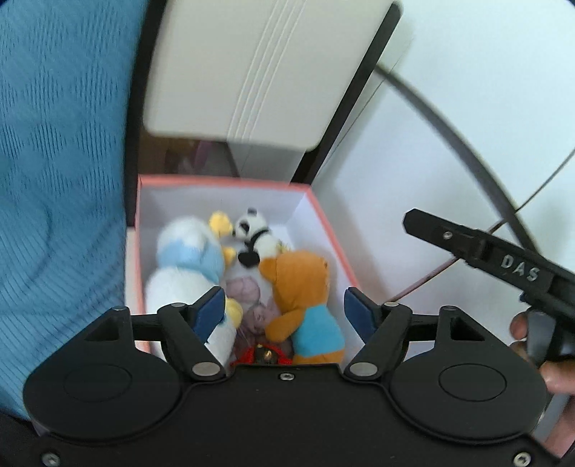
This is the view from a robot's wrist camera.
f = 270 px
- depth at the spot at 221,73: 28.4 centimeters
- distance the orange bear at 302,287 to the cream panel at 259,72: 28.8 centimeters
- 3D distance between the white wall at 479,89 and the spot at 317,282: 36.0 centimeters
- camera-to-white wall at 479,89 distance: 26.7 centimeters
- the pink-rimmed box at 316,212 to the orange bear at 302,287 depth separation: 8.5 centimeters
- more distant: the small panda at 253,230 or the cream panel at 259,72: the small panda
